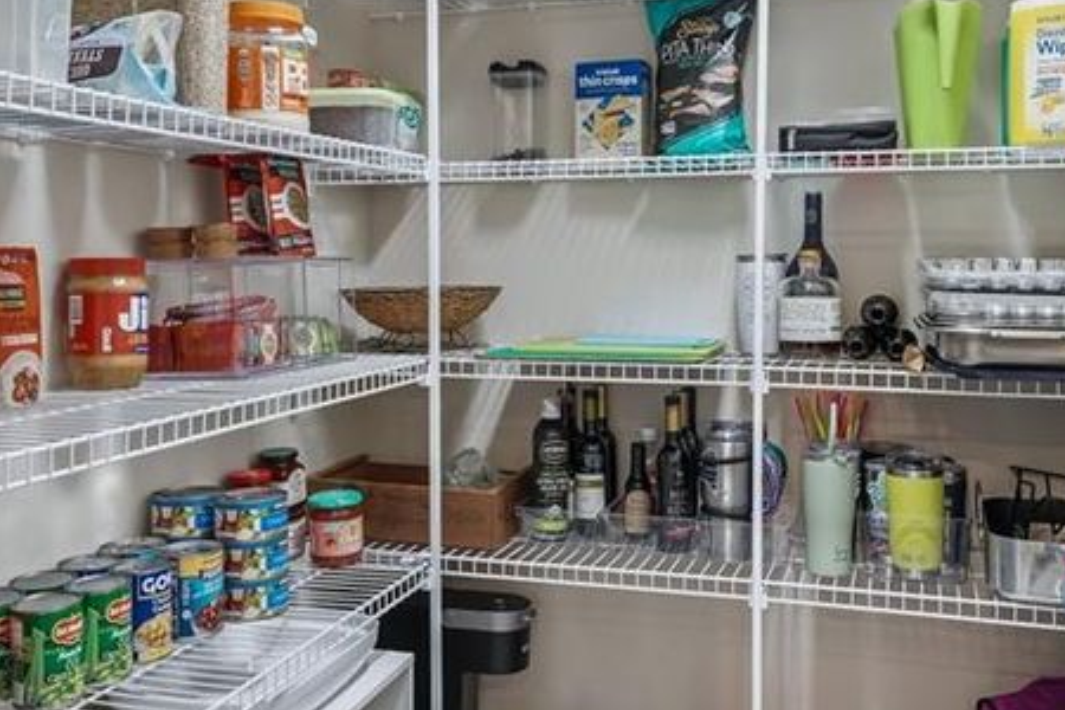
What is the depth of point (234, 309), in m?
1.665
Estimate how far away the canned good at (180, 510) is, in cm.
161.3
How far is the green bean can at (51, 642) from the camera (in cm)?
123.1
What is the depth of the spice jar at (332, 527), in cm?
184.3
